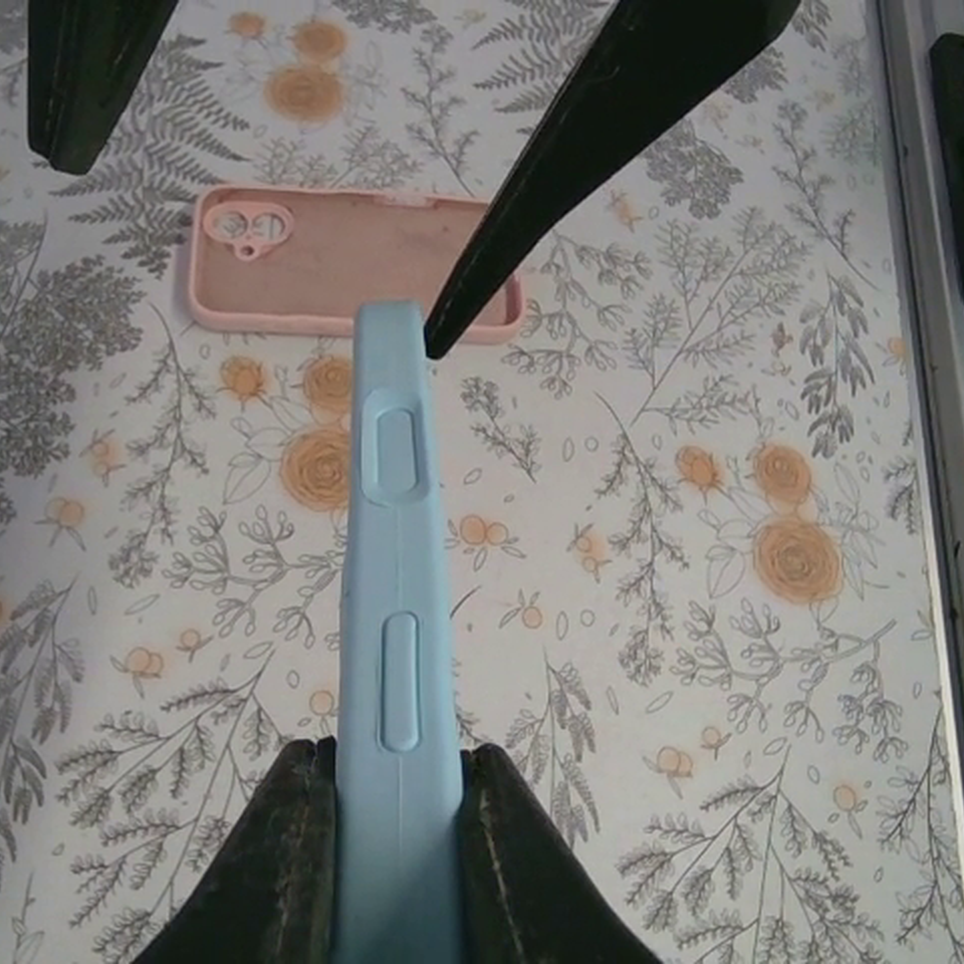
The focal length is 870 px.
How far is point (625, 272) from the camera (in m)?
0.42
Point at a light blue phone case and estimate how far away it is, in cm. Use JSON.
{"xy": [396, 758], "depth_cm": 8.3}
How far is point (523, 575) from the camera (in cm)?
35.4
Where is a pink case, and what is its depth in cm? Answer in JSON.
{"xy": [308, 252], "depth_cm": 40.7}
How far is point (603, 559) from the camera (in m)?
0.36
